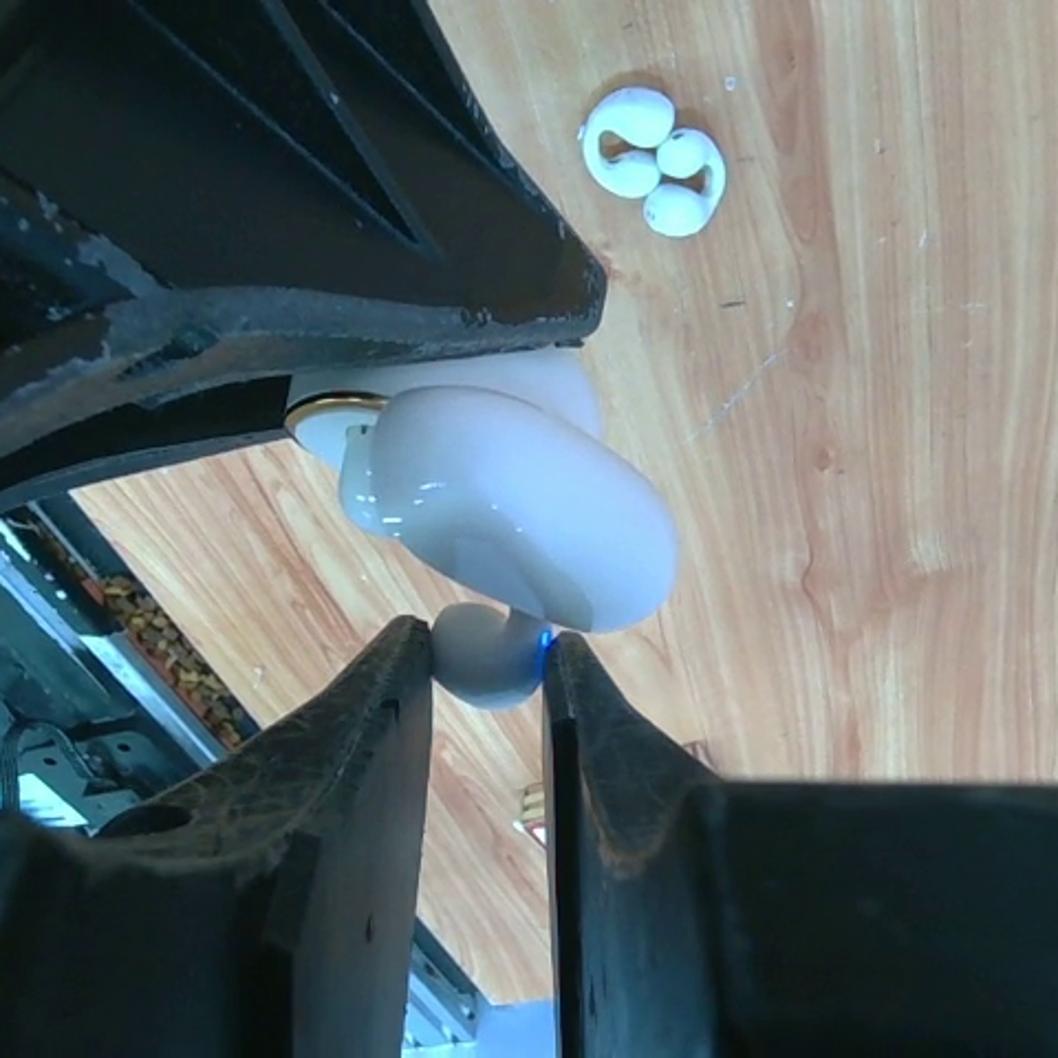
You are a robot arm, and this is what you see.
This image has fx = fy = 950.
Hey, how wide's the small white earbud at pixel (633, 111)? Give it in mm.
20 millimetres
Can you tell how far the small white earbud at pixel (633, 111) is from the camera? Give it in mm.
242 millimetres
